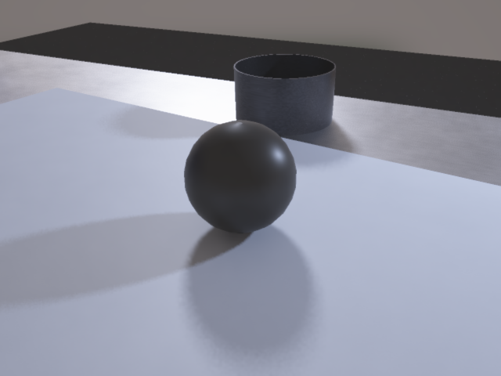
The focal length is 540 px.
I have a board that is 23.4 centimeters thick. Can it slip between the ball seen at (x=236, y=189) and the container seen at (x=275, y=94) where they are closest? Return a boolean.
False
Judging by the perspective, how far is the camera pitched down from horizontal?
Approximately 26°.
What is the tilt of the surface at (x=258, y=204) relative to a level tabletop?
Approximately 88°.
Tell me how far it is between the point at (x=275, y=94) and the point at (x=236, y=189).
Approximately 19.5 centimeters.
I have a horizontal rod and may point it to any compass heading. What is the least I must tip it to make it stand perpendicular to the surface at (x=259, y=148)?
Approximately 52°.
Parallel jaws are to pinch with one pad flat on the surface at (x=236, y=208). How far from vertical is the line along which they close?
Approximately 84°.
